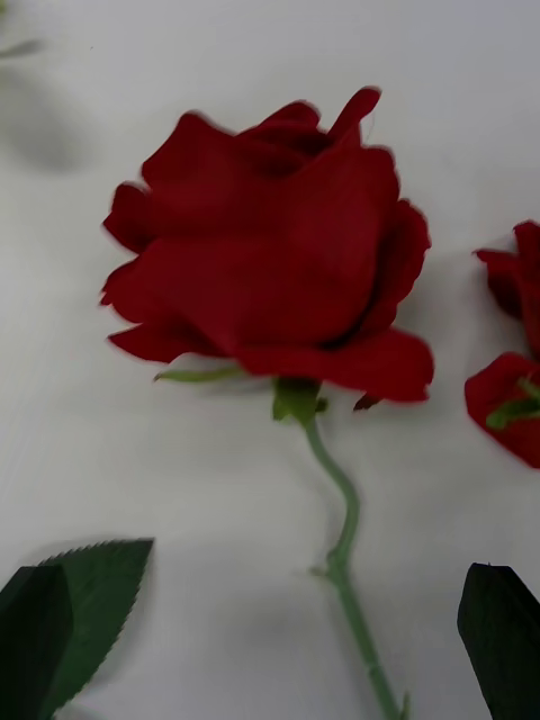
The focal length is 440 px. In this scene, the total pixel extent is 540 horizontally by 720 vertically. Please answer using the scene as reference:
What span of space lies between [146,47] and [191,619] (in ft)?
0.687

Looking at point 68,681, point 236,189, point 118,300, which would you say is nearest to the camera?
point 236,189

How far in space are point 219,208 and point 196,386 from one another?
8.0 cm

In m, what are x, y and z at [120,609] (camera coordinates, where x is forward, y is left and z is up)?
(0.156, 0.052, -0.089)

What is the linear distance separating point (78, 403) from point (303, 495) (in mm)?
89

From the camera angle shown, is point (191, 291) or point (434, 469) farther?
point (434, 469)

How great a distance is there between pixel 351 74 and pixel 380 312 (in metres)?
0.095

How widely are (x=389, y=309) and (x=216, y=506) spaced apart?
0.310 ft

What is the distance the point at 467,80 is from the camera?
0.155m

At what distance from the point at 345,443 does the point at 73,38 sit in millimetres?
176

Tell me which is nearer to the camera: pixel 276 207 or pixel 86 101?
pixel 276 207

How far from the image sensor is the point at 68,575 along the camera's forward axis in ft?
0.511

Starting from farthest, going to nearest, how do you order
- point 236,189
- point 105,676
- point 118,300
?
1. point 105,676
2. point 118,300
3. point 236,189

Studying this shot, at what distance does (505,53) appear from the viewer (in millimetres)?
154

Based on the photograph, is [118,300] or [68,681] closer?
[118,300]

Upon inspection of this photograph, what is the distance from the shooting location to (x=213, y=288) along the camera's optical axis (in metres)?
0.095

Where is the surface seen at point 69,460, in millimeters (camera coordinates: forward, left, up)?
(162, 73, -37)

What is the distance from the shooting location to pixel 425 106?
15.5 cm

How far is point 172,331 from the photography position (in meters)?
0.122

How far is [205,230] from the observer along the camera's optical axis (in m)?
0.096

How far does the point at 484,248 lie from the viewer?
0.156 metres

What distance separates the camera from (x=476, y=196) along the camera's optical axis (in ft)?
0.512

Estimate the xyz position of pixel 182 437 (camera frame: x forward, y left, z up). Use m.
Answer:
(0.161, 0.031, -0.028)
